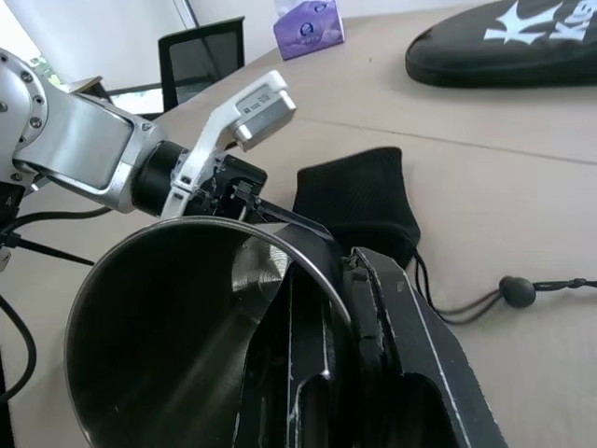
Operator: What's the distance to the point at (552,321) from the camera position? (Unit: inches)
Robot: That's 7.1 inches.
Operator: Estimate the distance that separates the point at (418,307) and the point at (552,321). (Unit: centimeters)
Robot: Just about 15.8 centimeters.
